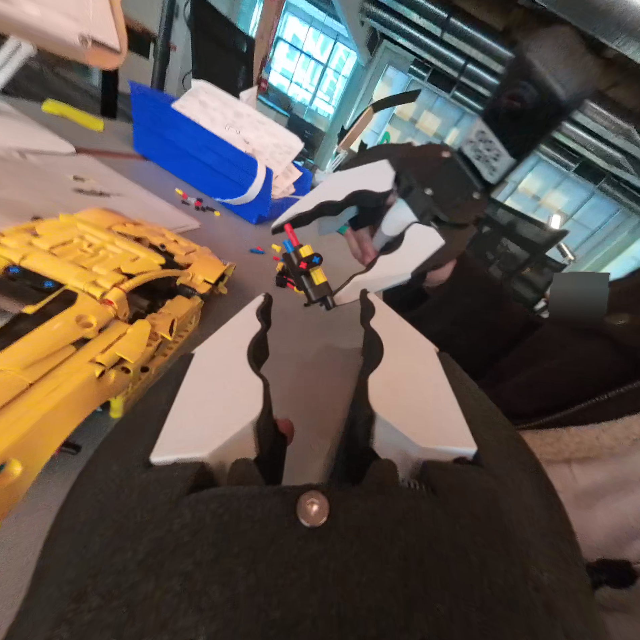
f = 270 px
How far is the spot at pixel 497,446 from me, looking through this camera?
Around 6.4 cm.

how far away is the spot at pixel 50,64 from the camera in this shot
Around 280.0 cm.

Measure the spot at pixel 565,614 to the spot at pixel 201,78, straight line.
Around 153.2 cm.

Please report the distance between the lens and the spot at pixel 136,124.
Around 47.2 cm.

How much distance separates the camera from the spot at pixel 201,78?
Around 107.8 cm.

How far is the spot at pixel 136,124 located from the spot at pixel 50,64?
Around 409.3 cm.

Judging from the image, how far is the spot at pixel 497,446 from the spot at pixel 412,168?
Around 20.1 cm.

